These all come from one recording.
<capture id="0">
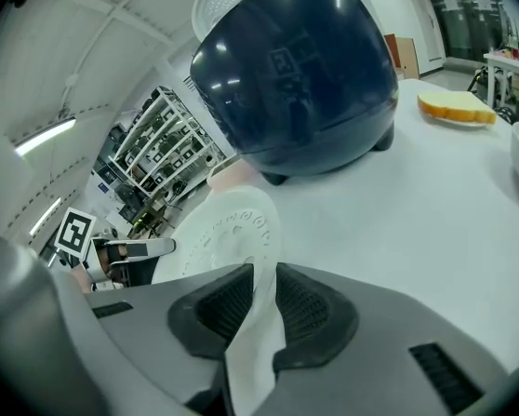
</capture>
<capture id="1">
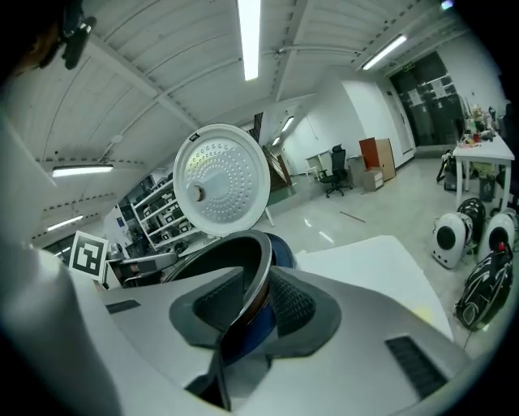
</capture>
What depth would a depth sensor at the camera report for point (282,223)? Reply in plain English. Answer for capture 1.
It's about 254 cm away.

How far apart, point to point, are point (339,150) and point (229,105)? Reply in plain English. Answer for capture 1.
Best guess: 273 cm.

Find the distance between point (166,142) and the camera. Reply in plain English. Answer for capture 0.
It's 233 cm away.

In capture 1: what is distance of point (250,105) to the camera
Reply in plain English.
It's roughly 253 cm from the lens.

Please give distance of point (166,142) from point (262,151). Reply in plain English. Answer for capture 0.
Somewhere around 310 cm.

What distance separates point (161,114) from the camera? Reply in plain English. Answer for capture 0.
Close to 203 cm.

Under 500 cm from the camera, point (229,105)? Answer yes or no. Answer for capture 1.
Yes

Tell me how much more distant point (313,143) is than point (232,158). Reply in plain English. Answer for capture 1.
Around 345 cm deeper.

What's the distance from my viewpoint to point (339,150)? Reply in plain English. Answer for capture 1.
Approximately 239 cm.

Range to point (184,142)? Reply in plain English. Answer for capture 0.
About 243 cm.

